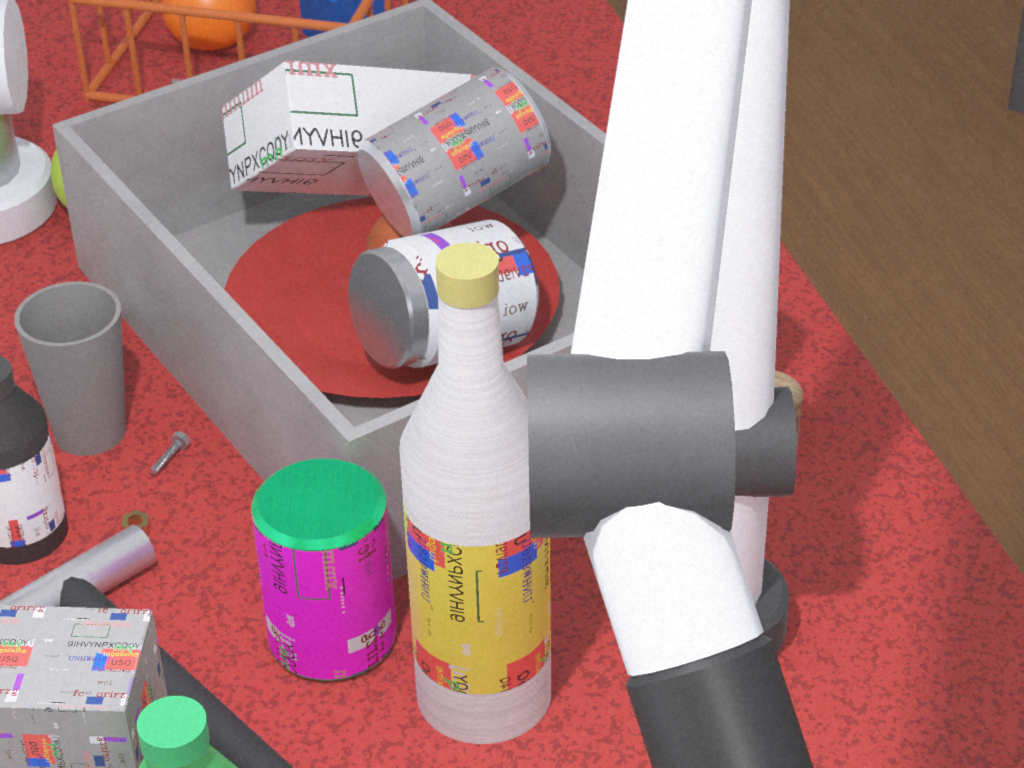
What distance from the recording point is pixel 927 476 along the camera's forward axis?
133.4 cm

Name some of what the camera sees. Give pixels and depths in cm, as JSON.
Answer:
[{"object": "cup", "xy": [77, 367], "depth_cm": 130.9}, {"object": "can", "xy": [454, 152], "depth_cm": 137.0}]

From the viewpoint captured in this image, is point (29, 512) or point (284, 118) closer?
point (29, 512)

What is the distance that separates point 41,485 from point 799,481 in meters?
0.464

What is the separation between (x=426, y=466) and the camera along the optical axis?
105.8cm

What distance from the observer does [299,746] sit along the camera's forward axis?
117.2 centimetres

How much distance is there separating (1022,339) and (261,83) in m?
1.394

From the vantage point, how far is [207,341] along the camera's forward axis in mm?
1335

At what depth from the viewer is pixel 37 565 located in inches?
50.66

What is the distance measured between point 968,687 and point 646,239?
1.911ft

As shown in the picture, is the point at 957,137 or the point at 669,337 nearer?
the point at 669,337

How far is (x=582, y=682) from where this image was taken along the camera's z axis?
3.954 ft

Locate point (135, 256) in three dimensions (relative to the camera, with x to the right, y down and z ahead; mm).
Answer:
(-247, -84, 1397)

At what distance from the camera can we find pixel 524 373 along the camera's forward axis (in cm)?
123.9

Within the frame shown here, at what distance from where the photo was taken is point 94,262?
1484 millimetres

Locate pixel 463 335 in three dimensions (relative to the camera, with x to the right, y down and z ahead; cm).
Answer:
(-2.3, -2.3, 102.0)

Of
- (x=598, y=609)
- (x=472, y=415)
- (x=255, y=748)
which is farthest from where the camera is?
(x=598, y=609)

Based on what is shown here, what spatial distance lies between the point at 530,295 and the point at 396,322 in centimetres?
9.2
